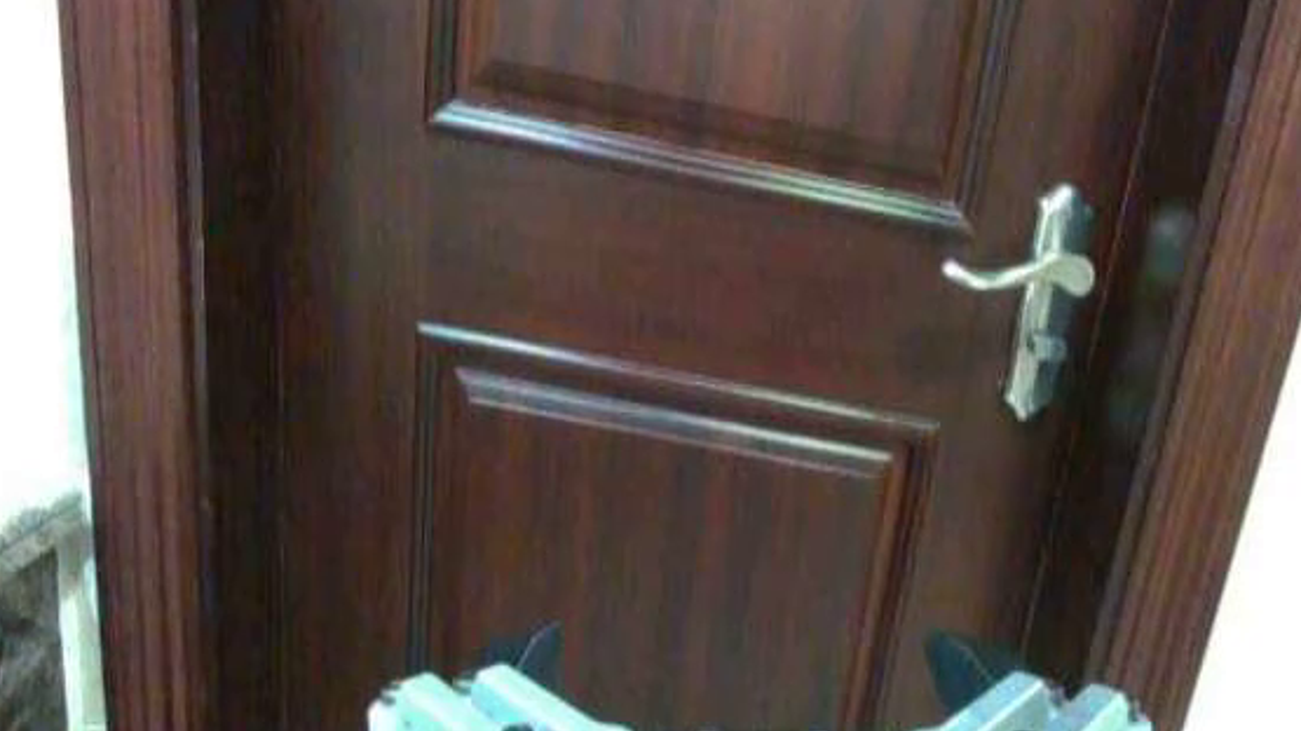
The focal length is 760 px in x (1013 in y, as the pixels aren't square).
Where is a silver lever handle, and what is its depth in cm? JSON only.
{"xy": [1067, 272], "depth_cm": 59.2}
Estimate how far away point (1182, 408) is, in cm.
53.9
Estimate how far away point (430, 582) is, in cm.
69.9
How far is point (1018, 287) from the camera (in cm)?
63.5
